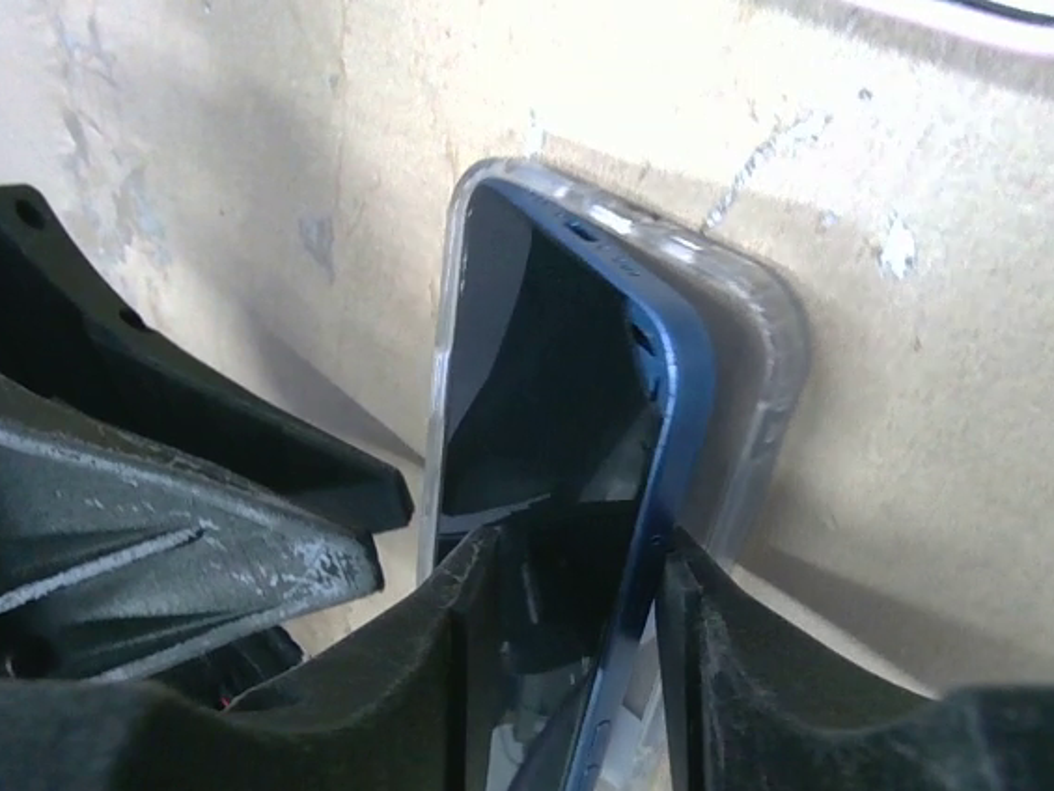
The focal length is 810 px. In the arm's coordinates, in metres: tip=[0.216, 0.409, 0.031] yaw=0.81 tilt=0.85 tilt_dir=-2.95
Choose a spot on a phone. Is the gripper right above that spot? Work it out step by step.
Phone: pixel (575, 359)
Going straight down, the gripper lands at: (580, 543)
Gap right in the picture: about -0.007 m
Gap up in the picture: about 0.032 m
Picture right, in the arm's axes = (cos(yaw), sin(yaw)) = (cos(0.81), sin(0.81)) = (0.689, 0.724)
Picture up, in the arm's axes = (-sin(yaw), cos(yaw)) = (-0.724, 0.689)
Move = gap right * picture right + gap up * picture up = -0.007 * (0.689, 0.724) + 0.032 * (-0.724, 0.689) = (-0.028, 0.017) m
Goal = tip + move = (0.216, 0.409) + (-0.028, 0.017) = (0.188, 0.426) m
Length of the move = sqrt((-0.028)^2 + 0.017^2) = 0.033 m
Lined up (within 0.02 m)? 0.033 >= 0.02, so no
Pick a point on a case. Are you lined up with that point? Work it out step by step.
Case: pixel (745, 303)
Going straight down, the gripper lands at: (580, 543)
Gap right in the picture: about 0.022 m
Gap up in the picture: about 0.045 m
Picture right, in the arm's axes = (cos(yaw), sin(yaw)) = (cos(0.81), sin(0.81)) = (0.689, 0.724)
Picture up, in the arm's axes = (-sin(yaw), cos(yaw)) = (-0.724, 0.689)
Move = gap right * picture right + gap up * picture up = 0.022 * (0.689, 0.724) + 0.045 * (-0.724, 0.689) = (-0.017, 0.047) m
Goal = tip + move = (0.216, 0.409) + (-0.017, 0.047) = (0.199, 0.456) m
Length of the move = sqrt((-0.017)^2 + 0.047^2) = 0.050 m
Lined up (within 0.02 m)? 0.050 >= 0.02, so no
